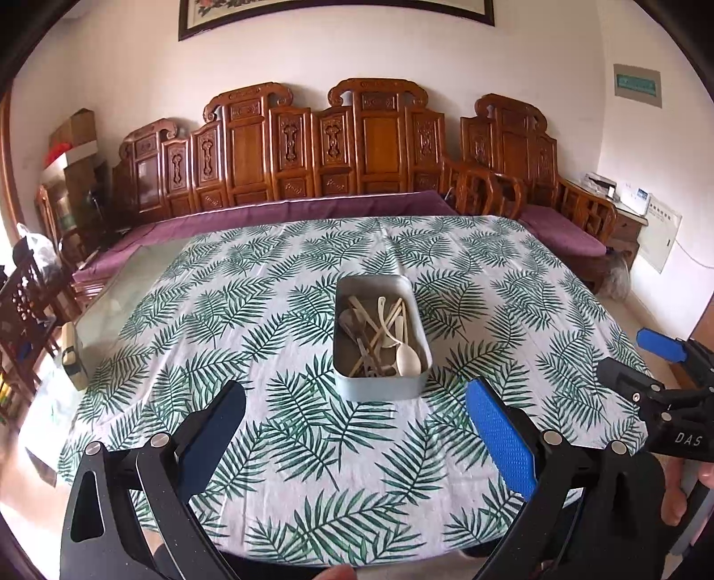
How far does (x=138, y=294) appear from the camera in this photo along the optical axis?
20.98 inches

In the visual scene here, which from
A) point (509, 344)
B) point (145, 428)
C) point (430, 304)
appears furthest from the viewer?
point (430, 304)

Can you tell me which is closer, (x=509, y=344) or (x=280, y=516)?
(x=280, y=516)

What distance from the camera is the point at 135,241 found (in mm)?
1110

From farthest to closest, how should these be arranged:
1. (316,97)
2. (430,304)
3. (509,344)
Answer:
(316,97) → (430,304) → (509,344)

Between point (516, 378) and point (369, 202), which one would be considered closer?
point (516, 378)

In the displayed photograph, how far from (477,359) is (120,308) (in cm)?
77.4

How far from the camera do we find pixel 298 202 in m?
1.277

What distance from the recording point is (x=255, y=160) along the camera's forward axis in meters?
1.274

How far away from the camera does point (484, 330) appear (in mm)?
425

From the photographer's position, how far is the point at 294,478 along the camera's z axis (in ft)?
0.806

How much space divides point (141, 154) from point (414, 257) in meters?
1.753

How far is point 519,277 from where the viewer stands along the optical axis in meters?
0.554

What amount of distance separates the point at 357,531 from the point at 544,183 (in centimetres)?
186.3

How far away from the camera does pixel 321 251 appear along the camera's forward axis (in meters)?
0.645

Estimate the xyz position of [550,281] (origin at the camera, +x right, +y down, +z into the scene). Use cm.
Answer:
(46.3, -2.5, 54.1)

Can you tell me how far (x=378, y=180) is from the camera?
1.350 meters

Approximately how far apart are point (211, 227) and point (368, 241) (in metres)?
0.837

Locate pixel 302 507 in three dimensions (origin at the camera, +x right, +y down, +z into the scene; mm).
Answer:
(-58, 226, 218)

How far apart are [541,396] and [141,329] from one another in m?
0.727

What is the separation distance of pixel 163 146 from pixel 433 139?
1.548m

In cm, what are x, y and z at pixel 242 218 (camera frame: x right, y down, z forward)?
(-52.4, -33.2, 116.5)

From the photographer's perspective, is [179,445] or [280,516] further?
[280,516]
